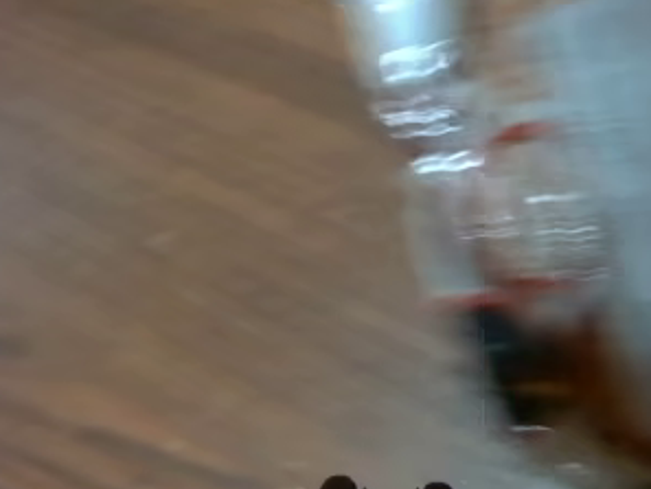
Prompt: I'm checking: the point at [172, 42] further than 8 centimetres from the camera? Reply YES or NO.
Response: YES

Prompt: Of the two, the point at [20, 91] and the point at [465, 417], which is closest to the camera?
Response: the point at [465, 417]

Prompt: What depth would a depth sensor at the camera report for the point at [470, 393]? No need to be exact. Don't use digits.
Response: twelve centimetres

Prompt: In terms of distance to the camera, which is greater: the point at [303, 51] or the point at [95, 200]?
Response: the point at [95, 200]

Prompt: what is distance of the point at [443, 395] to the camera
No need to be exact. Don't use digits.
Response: twelve centimetres

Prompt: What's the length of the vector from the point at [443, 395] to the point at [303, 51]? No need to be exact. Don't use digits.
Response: six centimetres

